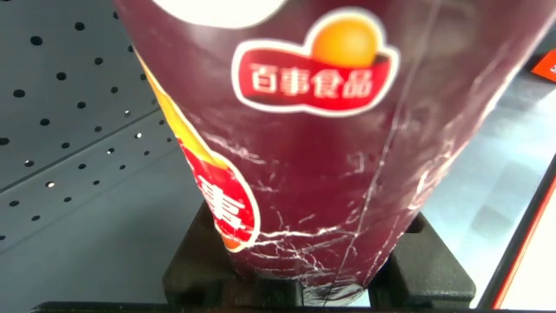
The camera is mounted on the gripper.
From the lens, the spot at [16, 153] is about 19 cm away.
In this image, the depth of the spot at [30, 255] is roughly 22 cm.
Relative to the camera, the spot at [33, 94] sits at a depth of 18 cm.
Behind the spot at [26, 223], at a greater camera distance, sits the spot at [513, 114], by 16 cm.
